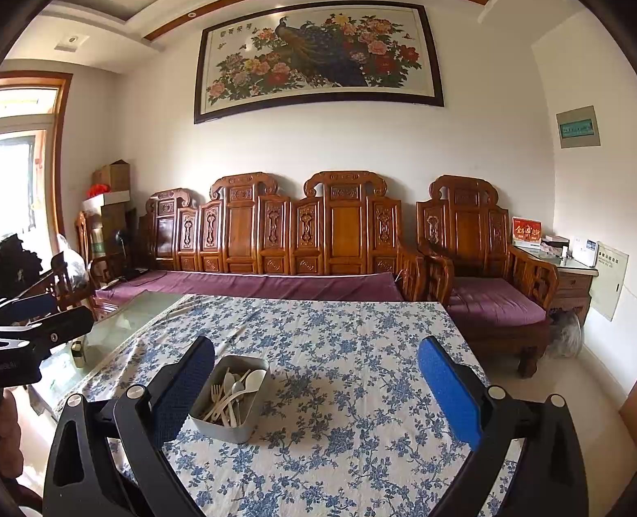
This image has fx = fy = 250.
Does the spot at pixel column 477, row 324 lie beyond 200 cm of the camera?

No

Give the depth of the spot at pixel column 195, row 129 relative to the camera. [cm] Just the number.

160.0

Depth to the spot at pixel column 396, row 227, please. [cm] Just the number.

149.4

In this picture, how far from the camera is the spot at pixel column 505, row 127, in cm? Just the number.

125.4

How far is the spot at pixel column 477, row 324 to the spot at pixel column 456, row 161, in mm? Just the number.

1079

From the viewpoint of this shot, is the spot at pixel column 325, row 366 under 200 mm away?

No

